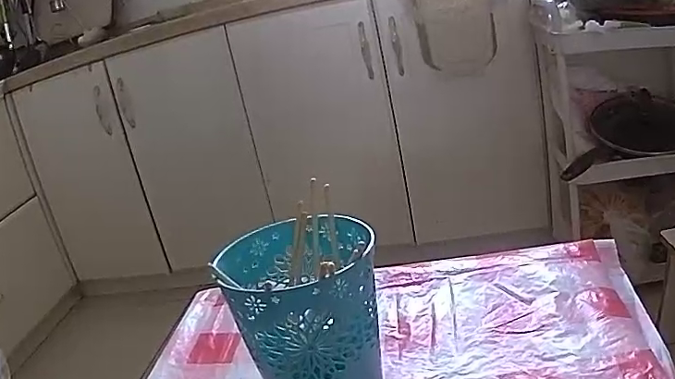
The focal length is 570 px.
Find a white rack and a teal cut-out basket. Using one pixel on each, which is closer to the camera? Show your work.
White rack: pixel (557, 48), depth ≈ 101.5 cm
Teal cut-out basket: pixel (310, 336), depth ≈ 42.3 cm
Comparison: 42.3 < 101.5
Answer: teal cut-out basket
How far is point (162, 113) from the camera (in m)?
1.449
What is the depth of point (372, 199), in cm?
149.0
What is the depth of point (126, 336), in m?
1.525
